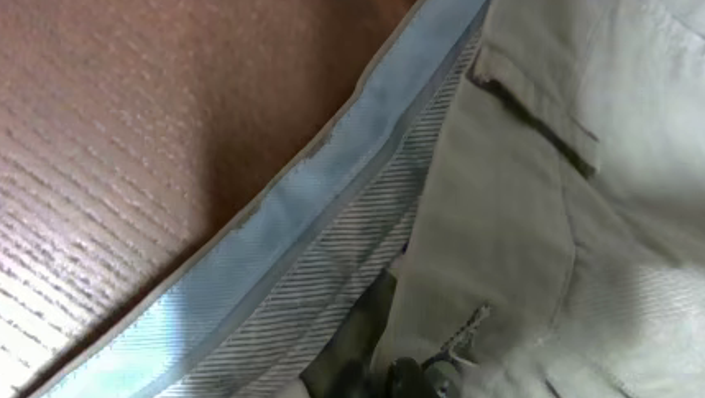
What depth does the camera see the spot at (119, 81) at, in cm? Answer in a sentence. From the viewpoint of this photo, the spot at (119, 81) is 14.1 centimeters away.
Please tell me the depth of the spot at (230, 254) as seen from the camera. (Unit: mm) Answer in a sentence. The spot at (230, 254) has a depth from the camera of 152 millimeters.
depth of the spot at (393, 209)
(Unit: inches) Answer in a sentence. The estimated depth of the spot at (393, 209) from the camera is 6.7 inches.
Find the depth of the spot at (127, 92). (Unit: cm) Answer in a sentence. The distance between the lens and the spot at (127, 92) is 14.2 centimeters.
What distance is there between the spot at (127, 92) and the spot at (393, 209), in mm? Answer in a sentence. distance from the spot at (127, 92) to the spot at (393, 209) is roughly 83 millimeters
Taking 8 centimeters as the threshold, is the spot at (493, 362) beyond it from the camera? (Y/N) Y.
